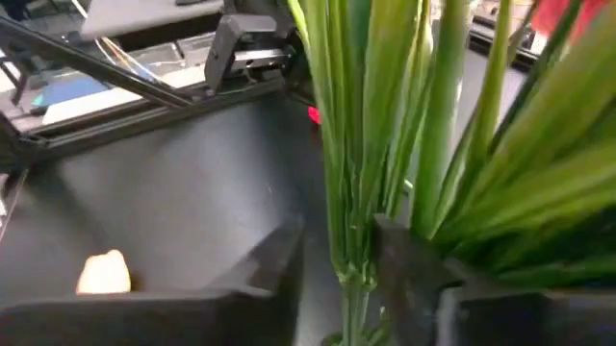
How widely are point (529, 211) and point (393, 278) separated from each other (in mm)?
36

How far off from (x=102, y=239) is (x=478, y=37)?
639 millimetres

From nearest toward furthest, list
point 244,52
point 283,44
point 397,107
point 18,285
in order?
1. point 397,107
2. point 244,52
3. point 283,44
4. point 18,285

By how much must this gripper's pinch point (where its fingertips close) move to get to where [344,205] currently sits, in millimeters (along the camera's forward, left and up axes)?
(2, 0, 7)

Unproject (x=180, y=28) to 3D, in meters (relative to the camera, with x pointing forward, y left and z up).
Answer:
(0.685, 0.296, 0.321)

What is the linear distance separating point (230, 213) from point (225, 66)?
17.4 centimetres

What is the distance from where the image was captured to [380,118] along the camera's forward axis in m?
0.089

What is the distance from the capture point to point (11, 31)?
341 millimetres

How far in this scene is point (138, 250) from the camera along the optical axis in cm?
29.9

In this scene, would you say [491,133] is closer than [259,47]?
Yes

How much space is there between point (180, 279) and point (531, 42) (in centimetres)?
63.3

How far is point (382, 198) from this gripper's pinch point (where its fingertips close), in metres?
0.017

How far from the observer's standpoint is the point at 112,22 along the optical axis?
65.8 cm

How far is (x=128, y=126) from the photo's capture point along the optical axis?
17.50 inches

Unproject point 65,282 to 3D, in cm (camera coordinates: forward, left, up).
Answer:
(28.1, 22.6, -9.9)

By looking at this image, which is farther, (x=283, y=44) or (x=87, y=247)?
(x=87, y=247)

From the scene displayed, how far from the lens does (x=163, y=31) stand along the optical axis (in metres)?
0.676

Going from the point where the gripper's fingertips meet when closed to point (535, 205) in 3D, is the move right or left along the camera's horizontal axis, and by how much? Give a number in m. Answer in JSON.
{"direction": "right", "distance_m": 0.039}

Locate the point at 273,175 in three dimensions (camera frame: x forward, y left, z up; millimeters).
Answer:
(360, 46, -3)

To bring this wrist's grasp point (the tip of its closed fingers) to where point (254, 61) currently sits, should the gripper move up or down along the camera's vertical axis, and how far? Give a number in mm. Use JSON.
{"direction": "up", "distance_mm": 94}

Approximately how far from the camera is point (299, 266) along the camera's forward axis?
0.085m

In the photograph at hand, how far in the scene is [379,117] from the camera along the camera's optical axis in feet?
0.293

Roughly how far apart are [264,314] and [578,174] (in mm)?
67

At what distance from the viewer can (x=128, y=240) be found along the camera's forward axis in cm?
30.9

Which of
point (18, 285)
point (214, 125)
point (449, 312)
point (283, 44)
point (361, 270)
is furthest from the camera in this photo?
point (214, 125)

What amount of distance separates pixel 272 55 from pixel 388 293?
0.598ft
